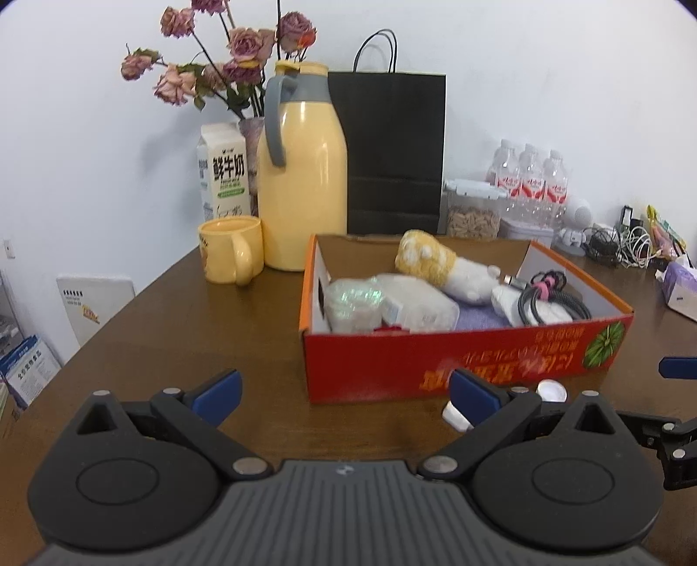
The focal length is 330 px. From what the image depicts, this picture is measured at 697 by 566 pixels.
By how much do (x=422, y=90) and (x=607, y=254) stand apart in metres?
0.567

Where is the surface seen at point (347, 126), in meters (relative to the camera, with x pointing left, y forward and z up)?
(-0.003, 0.525, 0.292)

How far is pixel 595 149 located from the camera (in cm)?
56.2

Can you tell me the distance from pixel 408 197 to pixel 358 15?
1.381 feet

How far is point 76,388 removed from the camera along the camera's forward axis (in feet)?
0.759

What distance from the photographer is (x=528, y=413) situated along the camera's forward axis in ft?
0.253

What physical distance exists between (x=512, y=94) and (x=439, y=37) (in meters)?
0.200

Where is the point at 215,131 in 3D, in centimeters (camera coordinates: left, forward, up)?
(22.7, 48.4, 27.8)

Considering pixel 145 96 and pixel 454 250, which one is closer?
pixel 454 250

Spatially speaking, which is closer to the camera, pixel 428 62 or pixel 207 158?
pixel 207 158

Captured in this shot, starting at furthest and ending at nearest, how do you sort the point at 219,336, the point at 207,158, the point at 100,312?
1. the point at 100,312
2. the point at 207,158
3. the point at 219,336

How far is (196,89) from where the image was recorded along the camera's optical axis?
0.438 meters

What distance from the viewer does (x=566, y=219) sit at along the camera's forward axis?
61.1 cm

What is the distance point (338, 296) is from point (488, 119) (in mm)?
553

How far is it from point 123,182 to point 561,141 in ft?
3.604

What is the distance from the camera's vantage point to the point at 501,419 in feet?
0.253

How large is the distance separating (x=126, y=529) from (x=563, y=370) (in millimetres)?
328

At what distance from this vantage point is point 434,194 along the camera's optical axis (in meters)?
0.552

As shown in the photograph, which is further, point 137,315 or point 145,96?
point 145,96

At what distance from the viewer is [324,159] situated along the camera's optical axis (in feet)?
1.405

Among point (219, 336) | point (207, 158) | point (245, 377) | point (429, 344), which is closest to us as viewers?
point (429, 344)

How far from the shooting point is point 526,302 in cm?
29.4

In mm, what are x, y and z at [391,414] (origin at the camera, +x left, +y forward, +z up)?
(-35, 237, -95)
